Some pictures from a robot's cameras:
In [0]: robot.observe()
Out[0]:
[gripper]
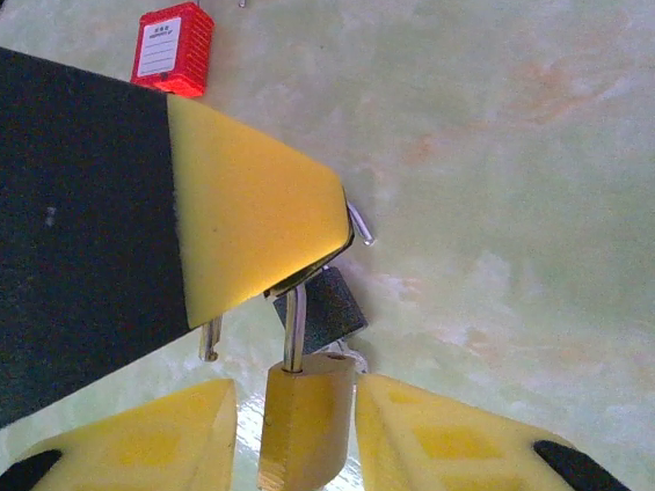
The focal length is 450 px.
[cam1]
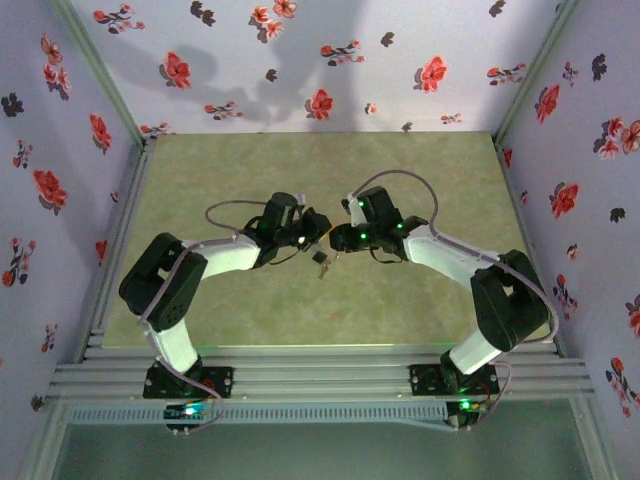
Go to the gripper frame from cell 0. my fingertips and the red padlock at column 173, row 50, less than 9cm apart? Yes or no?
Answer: no
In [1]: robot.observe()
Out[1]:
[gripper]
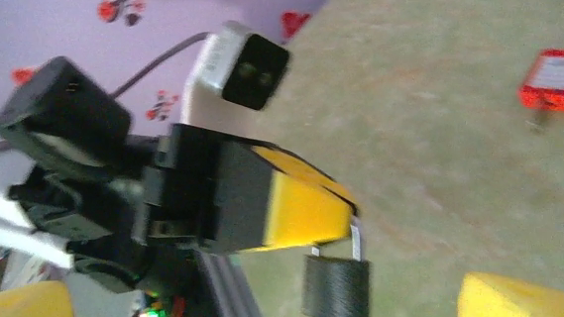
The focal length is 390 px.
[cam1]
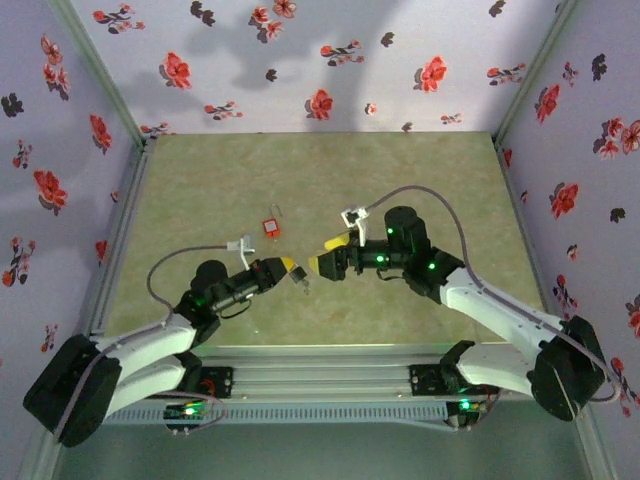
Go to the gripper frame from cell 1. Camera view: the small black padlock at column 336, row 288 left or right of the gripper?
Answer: right
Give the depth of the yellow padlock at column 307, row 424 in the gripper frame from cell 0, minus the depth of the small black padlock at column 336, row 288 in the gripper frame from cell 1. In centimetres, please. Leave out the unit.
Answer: -8
